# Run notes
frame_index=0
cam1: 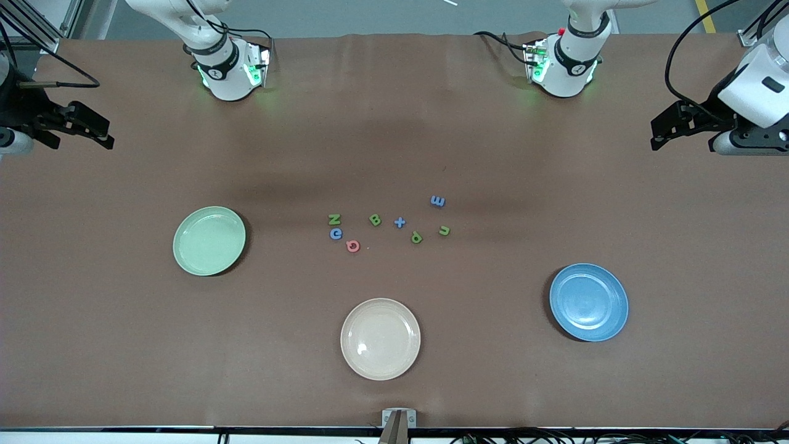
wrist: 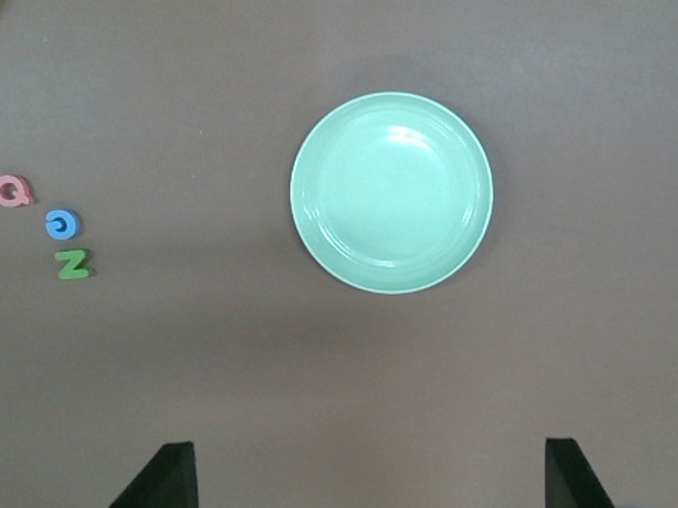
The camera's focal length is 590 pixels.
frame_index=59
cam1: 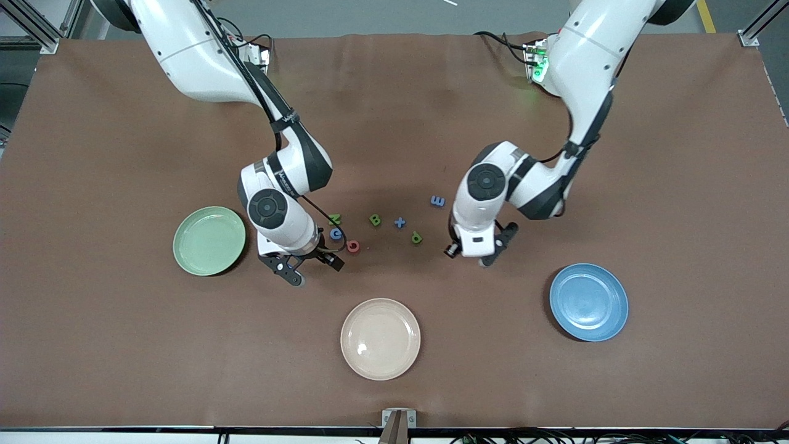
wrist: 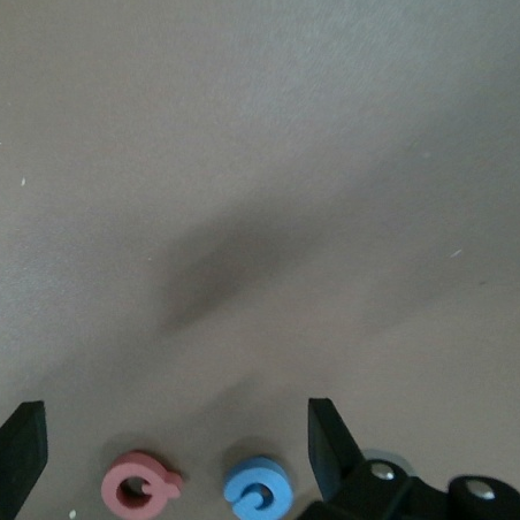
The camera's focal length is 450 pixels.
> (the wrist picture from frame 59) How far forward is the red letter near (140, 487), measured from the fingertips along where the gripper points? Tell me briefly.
About 5.3 centimetres.
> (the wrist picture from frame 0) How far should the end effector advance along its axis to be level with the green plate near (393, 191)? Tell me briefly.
Approximately 44.4 centimetres.
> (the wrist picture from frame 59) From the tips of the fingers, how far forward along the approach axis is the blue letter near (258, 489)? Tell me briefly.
Something like 4.5 centimetres.
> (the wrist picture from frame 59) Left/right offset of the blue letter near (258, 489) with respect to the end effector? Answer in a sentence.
It's 3.7 centimetres to the right.
